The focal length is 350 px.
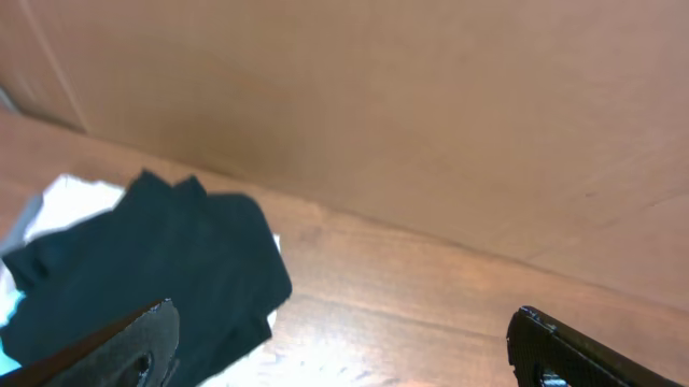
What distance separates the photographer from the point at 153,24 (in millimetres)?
345

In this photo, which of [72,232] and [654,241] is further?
[654,241]

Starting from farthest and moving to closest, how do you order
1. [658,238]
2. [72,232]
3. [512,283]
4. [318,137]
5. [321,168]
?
[512,283] → [658,238] → [321,168] → [318,137] → [72,232]

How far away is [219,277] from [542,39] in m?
0.369

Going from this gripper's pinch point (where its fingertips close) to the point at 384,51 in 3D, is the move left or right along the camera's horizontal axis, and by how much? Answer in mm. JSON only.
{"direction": "right", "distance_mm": 39}

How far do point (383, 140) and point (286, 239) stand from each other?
0.233 metres

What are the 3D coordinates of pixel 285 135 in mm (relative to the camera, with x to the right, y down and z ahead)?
(-81, -79, 471)

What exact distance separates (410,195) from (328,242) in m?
0.157

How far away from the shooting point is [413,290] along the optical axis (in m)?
0.599

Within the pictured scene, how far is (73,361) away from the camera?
0.198 feet

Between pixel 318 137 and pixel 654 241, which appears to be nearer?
pixel 318 137

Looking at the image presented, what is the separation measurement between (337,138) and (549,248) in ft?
1.535

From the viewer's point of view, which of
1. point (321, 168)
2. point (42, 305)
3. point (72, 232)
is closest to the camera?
point (42, 305)

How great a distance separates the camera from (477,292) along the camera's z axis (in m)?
0.644

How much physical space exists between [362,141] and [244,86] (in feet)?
0.522

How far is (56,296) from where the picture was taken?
0.285 m

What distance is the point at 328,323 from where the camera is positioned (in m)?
0.520

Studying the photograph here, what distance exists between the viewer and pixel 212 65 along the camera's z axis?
0.382 m

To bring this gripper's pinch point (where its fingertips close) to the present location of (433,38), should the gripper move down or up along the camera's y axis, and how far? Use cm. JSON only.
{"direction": "up", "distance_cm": 17.9}

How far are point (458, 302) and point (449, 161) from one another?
0.934ft

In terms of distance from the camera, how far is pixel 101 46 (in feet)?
1.243

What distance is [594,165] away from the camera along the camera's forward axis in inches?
17.35

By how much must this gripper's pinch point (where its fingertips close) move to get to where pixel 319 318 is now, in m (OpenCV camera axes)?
(-0.039, 0.151, 0.424)

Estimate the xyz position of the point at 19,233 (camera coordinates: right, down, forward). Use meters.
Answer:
(-0.408, 0.049, 0.432)

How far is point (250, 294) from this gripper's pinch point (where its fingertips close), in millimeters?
285

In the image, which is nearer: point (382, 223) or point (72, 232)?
point (72, 232)

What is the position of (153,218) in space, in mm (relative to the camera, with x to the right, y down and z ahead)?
(-184, 23, 332)
